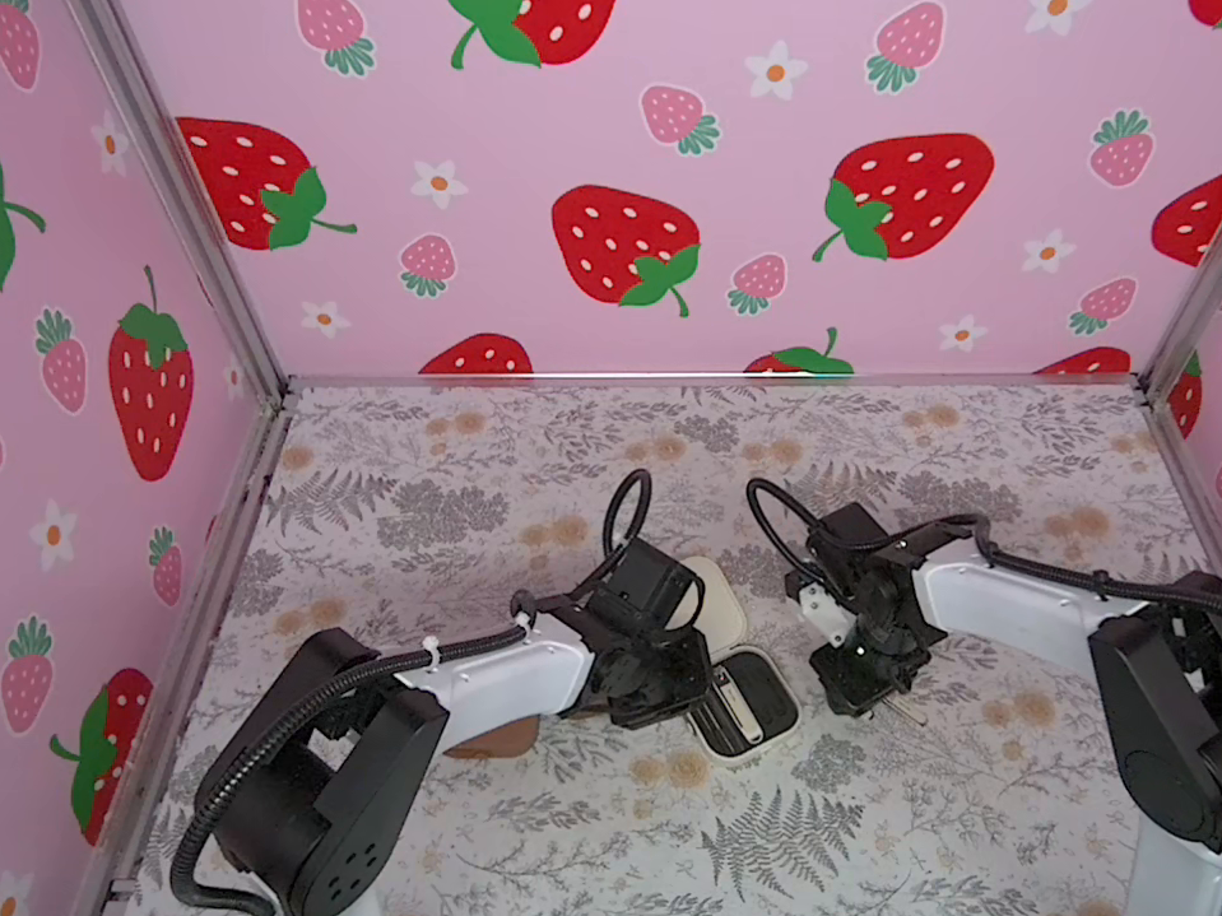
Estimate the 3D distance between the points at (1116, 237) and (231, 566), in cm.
111.2
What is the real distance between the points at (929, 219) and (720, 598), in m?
0.507
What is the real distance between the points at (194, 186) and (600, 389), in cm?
52.2
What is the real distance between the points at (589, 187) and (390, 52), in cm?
24.5
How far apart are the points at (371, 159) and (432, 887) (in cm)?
74.8
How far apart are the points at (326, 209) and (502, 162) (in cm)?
21.7
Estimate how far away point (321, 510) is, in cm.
110.3
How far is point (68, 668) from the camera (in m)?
0.832
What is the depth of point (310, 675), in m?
0.503
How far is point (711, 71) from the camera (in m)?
0.957
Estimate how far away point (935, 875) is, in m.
0.840
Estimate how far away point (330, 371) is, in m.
1.258
